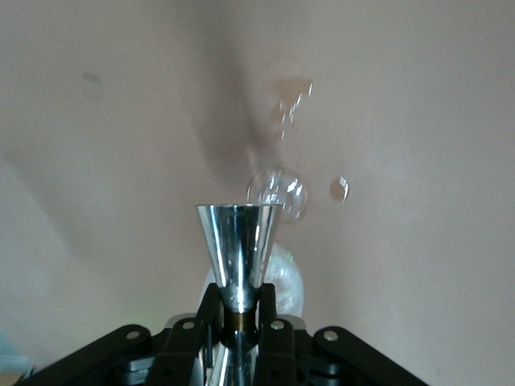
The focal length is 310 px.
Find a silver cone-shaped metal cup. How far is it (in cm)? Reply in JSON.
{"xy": [238, 231], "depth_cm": 13.1}
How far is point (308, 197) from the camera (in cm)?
34.9
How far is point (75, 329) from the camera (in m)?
0.596
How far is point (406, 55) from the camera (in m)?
0.259
